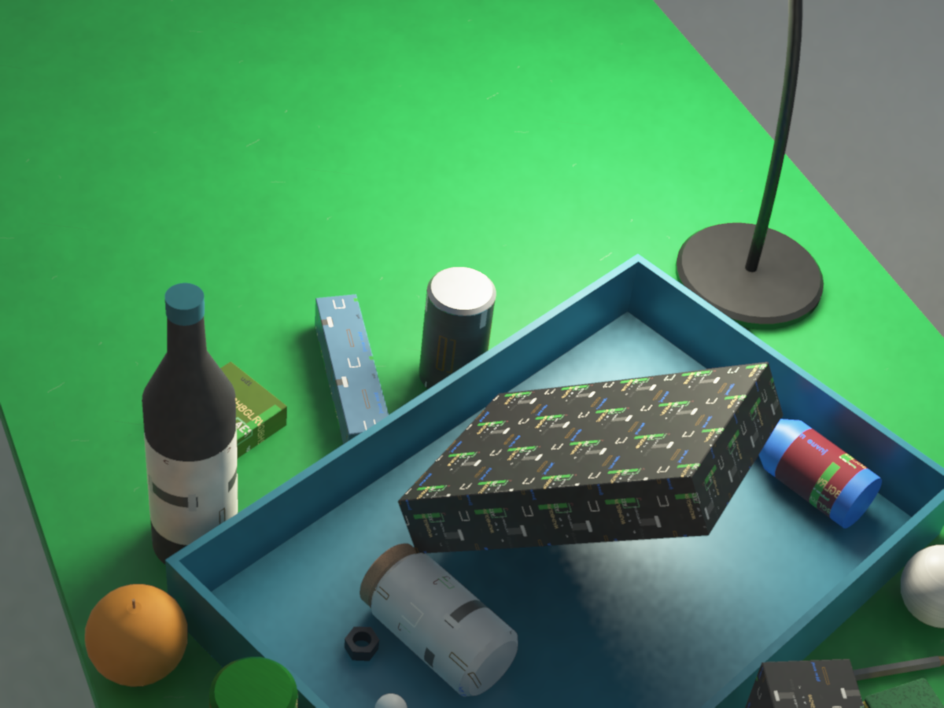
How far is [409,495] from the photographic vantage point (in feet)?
4.692

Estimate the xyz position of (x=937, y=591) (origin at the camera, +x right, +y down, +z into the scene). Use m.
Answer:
(0.406, 0.208, 1.467)

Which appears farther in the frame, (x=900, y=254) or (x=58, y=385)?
(x=900, y=254)

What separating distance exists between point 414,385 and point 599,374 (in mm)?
188

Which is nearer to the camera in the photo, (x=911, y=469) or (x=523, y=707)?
(x=523, y=707)

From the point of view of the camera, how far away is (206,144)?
6.237ft

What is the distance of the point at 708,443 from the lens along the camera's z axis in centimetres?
133.6

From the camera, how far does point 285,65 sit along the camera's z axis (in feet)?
6.622

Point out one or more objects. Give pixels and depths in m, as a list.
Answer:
- nut (361, 636): 1.440 m

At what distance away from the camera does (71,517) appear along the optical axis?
1514 mm

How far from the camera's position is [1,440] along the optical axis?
277.1 cm

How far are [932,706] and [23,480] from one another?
83.2 cm

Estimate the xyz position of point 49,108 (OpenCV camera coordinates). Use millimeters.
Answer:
(-482, -280, 1920)

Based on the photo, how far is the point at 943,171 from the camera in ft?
11.519

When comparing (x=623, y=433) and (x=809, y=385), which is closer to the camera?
(x=623, y=433)

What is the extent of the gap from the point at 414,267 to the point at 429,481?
397mm

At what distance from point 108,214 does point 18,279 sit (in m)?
0.133

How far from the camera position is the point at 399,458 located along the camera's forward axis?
1.579m
